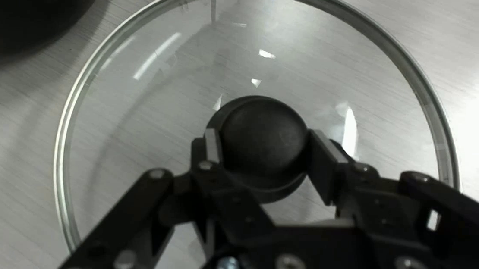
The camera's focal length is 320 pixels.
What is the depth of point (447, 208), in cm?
10.3
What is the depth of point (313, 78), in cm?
29.3
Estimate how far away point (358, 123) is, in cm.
28.1
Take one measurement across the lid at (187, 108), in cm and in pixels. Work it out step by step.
Real size ~ 22.8 cm
Edges: (59, 129), (421, 71)
Apparent size = sqrt((421 - 59)**2 + (129 - 71)**2) = 367 px
